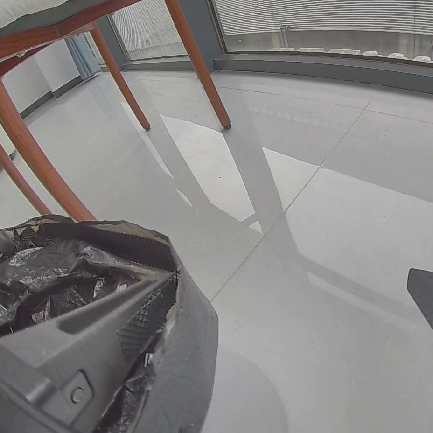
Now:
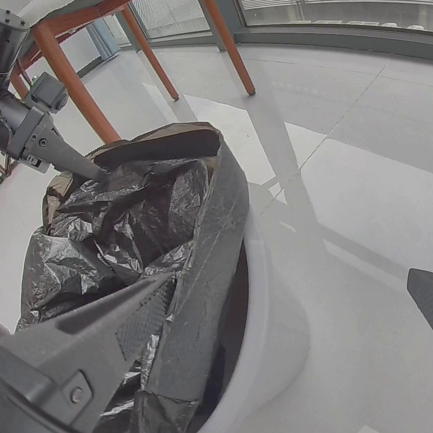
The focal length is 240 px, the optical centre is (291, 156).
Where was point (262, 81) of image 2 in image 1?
[241, 113]
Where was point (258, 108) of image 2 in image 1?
[236, 142]
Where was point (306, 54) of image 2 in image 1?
[287, 84]
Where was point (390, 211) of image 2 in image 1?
[381, 270]
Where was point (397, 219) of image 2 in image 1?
[390, 279]
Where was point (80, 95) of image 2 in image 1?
[23, 130]
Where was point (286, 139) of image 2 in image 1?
[262, 181]
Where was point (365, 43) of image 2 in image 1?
[349, 73]
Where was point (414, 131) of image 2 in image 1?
[405, 173]
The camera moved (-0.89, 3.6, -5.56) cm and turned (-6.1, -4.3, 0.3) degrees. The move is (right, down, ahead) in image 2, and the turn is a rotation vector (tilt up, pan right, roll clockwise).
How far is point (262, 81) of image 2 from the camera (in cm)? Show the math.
In image 1: (241, 113)
Lens distortion: small
Corrected for the turn = (241, 113) rotated by (6.1, 4.3, -0.3) degrees = (258, 87)
Parallax in y = 87 − 81 = 6 px, too small to triangulate
Depth ≈ 73.1 cm
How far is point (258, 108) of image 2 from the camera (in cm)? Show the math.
In image 1: (236, 142)
Lens distortion: small
Corrected for the turn = (236, 142) rotated by (6.1, 4.3, -0.3) degrees = (254, 117)
Parallax in y = 117 − 108 = 9 px, too small to triangulate
Depth ≈ 62.9 cm
